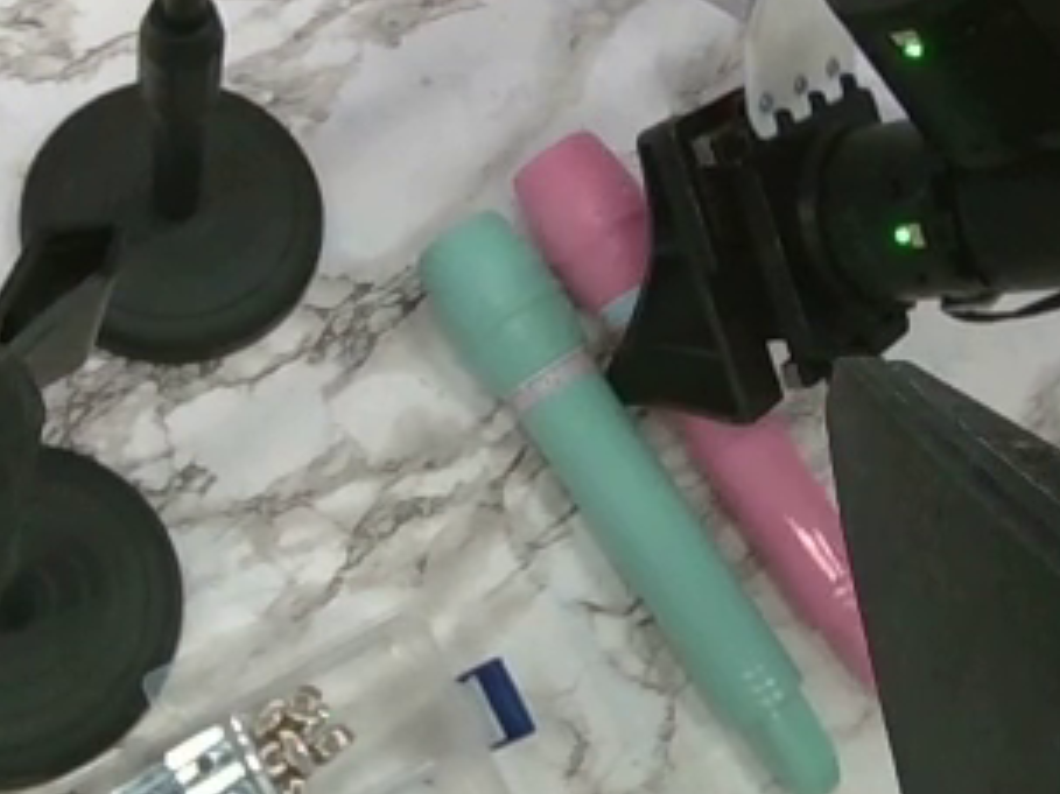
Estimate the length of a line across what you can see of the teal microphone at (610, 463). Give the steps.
Actual size ≈ 23.5 cm
Endpoints: (448, 231), (835, 784)
Apparent size = √((835 - 448)² + (784 - 231)²) = 675 px
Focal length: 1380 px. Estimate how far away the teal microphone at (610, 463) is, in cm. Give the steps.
Distance = focal length · actual size / apparent size = 1380 · 23.5 / 675 = 48.0 cm
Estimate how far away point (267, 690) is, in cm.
45.4
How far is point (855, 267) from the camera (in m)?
0.416
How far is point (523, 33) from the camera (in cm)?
58.1
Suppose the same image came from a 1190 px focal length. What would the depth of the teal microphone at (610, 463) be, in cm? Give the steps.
Distance = focal length · actual size / apparent size = 1190 · 23.5 / 675 = 41.4 cm
